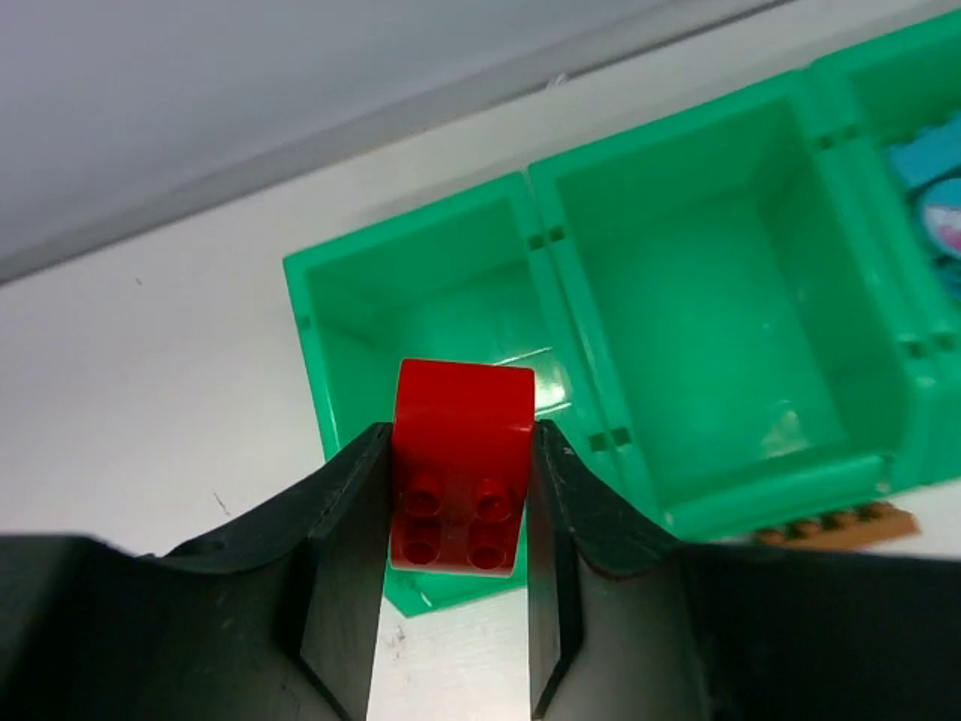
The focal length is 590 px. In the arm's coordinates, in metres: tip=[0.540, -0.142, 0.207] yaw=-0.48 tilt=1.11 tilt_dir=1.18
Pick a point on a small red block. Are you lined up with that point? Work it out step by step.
Small red block: pixel (461, 436)
Spot straight below the gripper: (452, 436)
Gap right in the picture: about 0.006 m
Gap up in the picture: about -0.001 m
Picture right, in the arm's axes = (cos(yaw), sin(yaw)) = (cos(-0.48), sin(-0.48)) = (0.887, -0.462)
Picture up, in the arm's axes = (-sin(yaw), cos(yaw)) = (0.462, 0.887)
Move = gap right * picture right + gap up * picture up = 0.006 * (0.887, -0.462) + (-0.001) * (0.462, 0.887) = (0.005, -0.004) m
Target = tip + move = (0.540, -0.142) + (0.005, -0.004) = (0.545, -0.146) m
Length of the move = sqrt(0.005^2 + (-0.004)^2) = 0.006 m
Lined up (within 0.02 m)? 0.006 < 0.02, so yes
